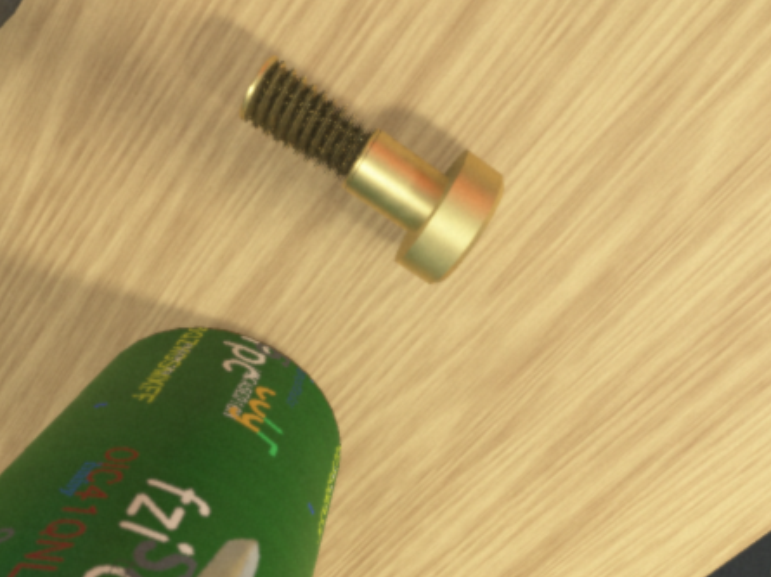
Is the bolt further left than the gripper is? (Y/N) Y
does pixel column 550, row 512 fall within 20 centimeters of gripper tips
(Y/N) Y
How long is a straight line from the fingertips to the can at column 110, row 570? 6.5 centimeters
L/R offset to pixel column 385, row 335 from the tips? left 2.8 centimeters
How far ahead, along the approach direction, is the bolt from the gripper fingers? 6.4 centimeters
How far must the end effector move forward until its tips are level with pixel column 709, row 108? 8.6 centimeters
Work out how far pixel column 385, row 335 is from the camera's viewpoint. 19.0 centimeters
